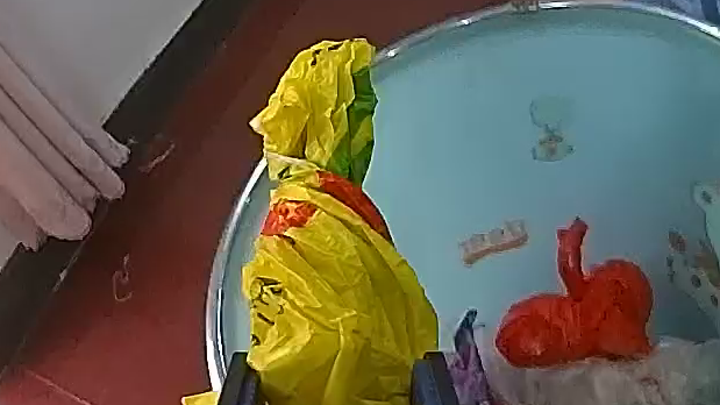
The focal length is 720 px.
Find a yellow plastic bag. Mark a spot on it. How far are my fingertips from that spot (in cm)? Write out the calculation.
Where the fingertips would meet: pixel (334, 385), depth ~ 13.1 cm
Yellow plastic bag: pixel (343, 318), depth ~ 11.8 cm
Ahead = object depth - fingertip depth = 11.8 - 13.1 = -1.3 cm
Right of the fingertips ~ 0.2 cm
Down from the fingertips ~ -1.5 cm
Straight-line distance = sqrt(ahead**2 + right**2 + down**2) = sqrt((-1.3)**2 + 0.2**2 + (-1.5)**2) = 2.0 cm
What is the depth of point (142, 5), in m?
1.279
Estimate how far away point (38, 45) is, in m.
1.101
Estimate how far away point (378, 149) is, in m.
0.306
